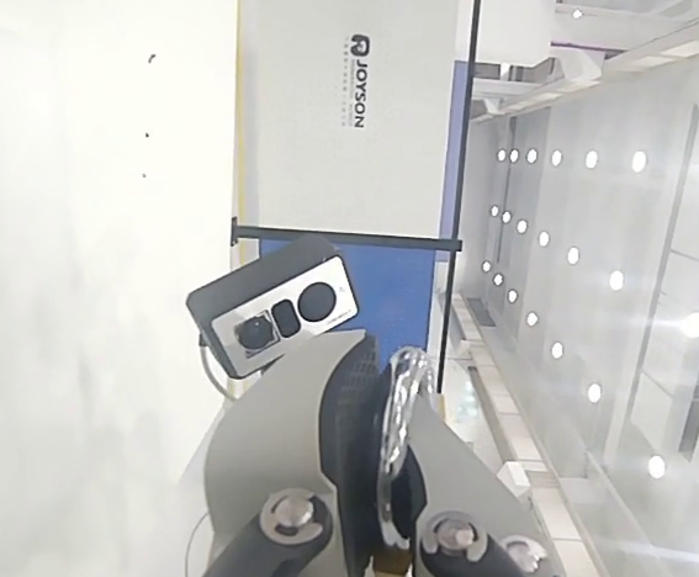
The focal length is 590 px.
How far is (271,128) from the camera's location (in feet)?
9.911

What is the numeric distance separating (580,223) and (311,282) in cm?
693.3

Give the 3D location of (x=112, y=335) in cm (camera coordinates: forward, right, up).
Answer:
(34.9, -13.6, -2.8)

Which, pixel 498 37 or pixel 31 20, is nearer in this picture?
pixel 31 20

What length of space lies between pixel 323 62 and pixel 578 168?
4.654 m

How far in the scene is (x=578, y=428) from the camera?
6353mm

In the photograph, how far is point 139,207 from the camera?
0.381 m

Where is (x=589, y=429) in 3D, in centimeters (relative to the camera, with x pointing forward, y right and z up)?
(611.9, 262.6, -151.2)

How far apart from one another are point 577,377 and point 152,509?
261.88 inches

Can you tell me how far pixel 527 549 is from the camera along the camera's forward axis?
0.084 m

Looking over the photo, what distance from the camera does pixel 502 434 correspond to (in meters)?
6.951

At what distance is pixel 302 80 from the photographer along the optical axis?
9.643 feet

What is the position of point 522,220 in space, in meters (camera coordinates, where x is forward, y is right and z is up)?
(7.671, 2.216, 0.877)

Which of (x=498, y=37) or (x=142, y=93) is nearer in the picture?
(x=142, y=93)

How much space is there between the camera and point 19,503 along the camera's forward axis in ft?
0.820

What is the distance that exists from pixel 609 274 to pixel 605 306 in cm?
33.2

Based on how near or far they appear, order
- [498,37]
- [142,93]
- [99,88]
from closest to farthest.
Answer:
1. [99,88]
2. [142,93]
3. [498,37]

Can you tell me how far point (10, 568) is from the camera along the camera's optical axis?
0.800 feet

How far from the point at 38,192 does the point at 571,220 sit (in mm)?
7093

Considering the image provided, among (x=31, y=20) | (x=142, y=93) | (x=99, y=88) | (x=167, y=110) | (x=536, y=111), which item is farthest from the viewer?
(x=536, y=111)

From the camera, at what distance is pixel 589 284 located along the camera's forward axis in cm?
634.1

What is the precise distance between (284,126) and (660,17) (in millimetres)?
4064
